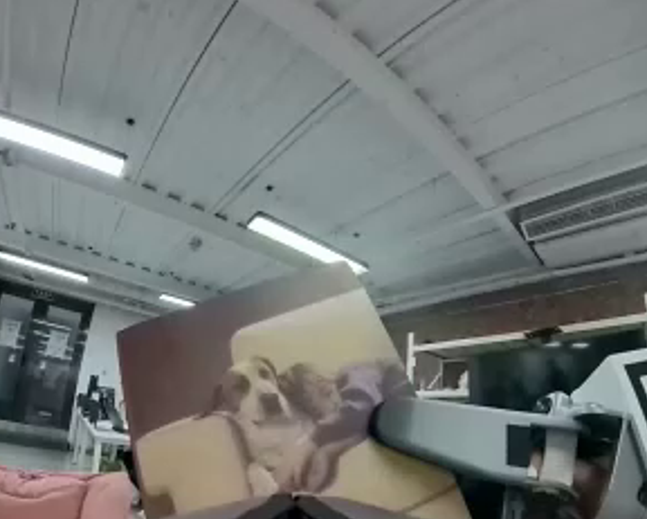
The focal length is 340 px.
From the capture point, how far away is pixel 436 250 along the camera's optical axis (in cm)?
358.6

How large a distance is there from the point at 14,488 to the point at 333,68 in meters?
2.327

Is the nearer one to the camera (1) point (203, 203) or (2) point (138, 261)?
(1) point (203, 203)

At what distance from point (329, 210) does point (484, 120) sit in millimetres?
1480

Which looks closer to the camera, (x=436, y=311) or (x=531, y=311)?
(x=531, y=311)

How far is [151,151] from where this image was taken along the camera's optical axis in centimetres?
248.5

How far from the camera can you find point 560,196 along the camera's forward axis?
2.529m

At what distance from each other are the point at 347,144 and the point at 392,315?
100.78 inches

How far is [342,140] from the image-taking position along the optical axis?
238.9cm

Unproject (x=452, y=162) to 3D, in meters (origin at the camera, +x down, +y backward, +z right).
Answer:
(-0.648, -2.220, 0.839)

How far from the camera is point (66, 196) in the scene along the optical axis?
9.645 ft

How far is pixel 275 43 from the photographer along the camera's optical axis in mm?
1762

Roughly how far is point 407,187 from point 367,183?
32.6cm

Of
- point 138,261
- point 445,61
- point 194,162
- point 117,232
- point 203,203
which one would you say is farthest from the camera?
point 138,261

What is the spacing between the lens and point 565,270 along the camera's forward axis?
9.817ft

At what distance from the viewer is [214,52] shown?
5.893 ft

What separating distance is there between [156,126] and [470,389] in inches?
118.47

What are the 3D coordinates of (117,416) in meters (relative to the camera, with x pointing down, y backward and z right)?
(1.383, -2.564, -1.896)

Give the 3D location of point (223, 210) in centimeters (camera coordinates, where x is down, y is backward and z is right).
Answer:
(-48.6, -318.4, -93.2)

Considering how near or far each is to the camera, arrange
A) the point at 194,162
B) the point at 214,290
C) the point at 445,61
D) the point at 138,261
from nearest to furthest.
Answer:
the point at 445,61 → the point at 194,162 → the point at 138,261 → the point at 214,290

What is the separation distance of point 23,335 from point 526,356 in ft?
21.232

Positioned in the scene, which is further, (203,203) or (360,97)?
(203,203)

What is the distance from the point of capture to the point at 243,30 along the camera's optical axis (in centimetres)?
168.3
